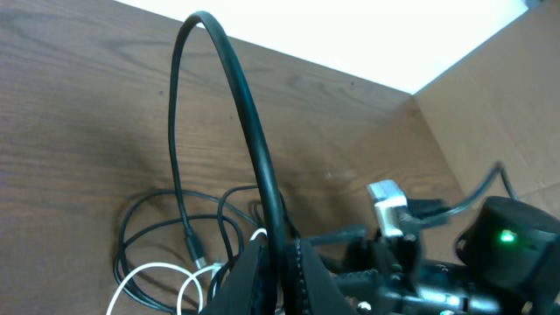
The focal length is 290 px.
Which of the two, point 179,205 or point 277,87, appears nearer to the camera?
point 179,205

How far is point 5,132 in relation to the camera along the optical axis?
0.959 ft

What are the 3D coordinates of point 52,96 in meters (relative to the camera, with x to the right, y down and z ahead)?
(-0.273, -0.072, 0.334)

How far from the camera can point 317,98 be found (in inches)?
25.26

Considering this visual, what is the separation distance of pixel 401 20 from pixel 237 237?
604 mm

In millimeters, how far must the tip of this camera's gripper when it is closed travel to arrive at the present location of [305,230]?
360

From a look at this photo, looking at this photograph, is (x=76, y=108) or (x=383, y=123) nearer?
(x=76, y=108)

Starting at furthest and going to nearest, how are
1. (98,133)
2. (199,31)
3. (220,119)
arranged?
(199,31)
(220,119)
(98,133)

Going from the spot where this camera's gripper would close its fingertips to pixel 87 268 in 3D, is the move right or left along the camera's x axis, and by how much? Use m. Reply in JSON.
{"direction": "left", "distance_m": 0.190}

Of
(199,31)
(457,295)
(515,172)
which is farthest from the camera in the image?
(515,172)

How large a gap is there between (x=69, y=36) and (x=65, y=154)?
0.18 metres

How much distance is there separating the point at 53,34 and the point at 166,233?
304 millimetres

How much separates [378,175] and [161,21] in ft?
1.72

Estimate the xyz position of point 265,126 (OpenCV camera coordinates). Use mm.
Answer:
(-30, -56, 507)

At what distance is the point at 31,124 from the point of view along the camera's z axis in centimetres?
30.8

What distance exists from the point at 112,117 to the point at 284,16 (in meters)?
0.38

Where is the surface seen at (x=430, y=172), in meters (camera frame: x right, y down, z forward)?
(0.407, 0.042, 0.776)

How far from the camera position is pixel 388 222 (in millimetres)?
233

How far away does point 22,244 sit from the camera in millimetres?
259

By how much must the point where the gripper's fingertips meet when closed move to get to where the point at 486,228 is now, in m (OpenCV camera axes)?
(0.159, 0.022, 0.124)

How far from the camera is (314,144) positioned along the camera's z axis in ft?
1.83

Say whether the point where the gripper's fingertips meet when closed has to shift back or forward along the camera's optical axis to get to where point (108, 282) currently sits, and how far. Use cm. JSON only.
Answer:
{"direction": "forward", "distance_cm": 18.4}

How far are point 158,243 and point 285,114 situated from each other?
330 millimetres

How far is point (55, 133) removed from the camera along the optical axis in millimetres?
317

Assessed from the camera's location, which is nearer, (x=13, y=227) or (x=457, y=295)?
(x=457, y=295)

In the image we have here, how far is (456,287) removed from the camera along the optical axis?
222 millimetres

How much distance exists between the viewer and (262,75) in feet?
1.87
